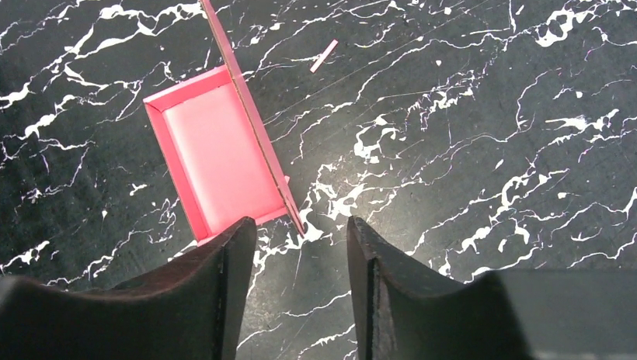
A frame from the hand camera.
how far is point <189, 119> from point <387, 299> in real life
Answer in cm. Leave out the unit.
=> 26.4
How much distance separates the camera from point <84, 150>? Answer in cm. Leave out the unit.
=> 28.7
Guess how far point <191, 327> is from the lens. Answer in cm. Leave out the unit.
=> 6.9
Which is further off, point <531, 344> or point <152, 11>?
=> point <152, 11>
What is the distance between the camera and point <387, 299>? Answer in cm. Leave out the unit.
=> 6.6
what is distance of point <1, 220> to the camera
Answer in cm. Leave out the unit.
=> 28.1
